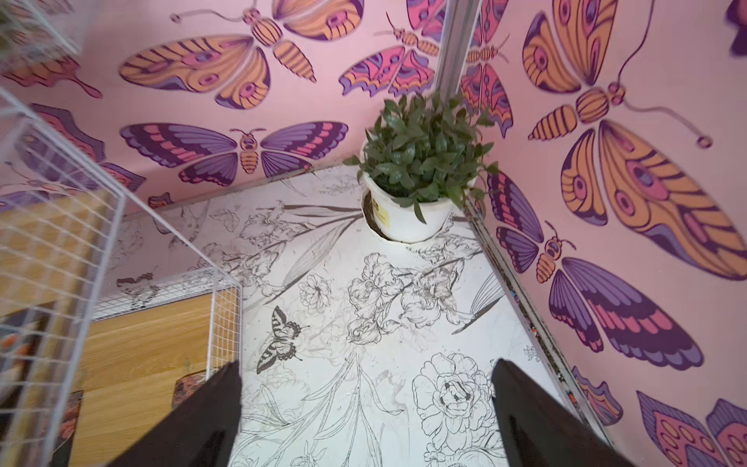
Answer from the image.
**Give the distance from the end effector fingertips to the yellow sticker. Give it in centimeters.**
33.2 cm.

**Is the potted plant inside 20 cm of the manipulator's finger tips?**
No.

